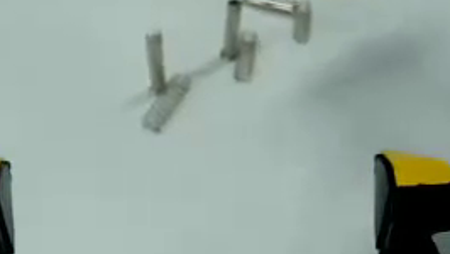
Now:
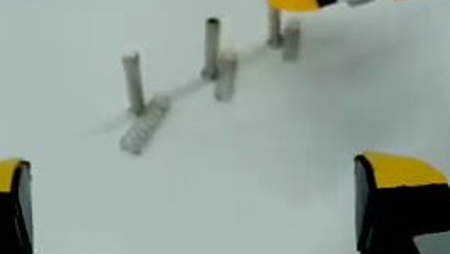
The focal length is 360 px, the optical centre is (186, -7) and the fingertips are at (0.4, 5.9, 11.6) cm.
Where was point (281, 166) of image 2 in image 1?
[299, 148]
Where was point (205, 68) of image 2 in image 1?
[225, 49]
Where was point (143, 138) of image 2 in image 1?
[164, 116]
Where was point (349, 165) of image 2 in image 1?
[368, 160]
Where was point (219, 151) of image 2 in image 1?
[238, 131]
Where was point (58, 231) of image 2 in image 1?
[74, 210]
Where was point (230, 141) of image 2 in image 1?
[250, 123]
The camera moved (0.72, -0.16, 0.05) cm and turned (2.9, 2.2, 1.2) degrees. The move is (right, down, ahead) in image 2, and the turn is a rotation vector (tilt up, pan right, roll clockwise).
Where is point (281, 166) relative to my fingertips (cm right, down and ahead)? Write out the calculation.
Match in image 1: (299, 148)
Lens distortion: too large to triangulate
Estimated depth ≈ 22.8 cm
Right of the camera ≈ 6.8 cm
Down from the camera ≈ 12.3 cm
From the fingertips = (right, down, depth) - fingertips = (6.8, 12.3, 22.8) - (0.4, 5.9, 11.6) = (6.4, 6.4, 11.2) cm
Between the fingers? no
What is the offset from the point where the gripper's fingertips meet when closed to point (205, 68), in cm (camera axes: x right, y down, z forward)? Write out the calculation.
Match in image 1: (225, 49)
Lens distortion: small
Corrected for the turn = (225, 49) rotated by (-2.9, -2.2, -1.2) degrees = (213, 67)
Parallax in x = 213 - 205 = 8 px, too small to triangulate
Estimated depth ≈ 30.6 cm
Right of the camera ≈ 1.7 cm
Down from the camera ≈ 6.5 cm
From the fingertips = (right, down, depth) - fingertips = (1.7, 6.5, 30.6) - (0.4, 5.9, 11.6) = (1.3, 0.6, 19.0) cm
Between the fingers? no
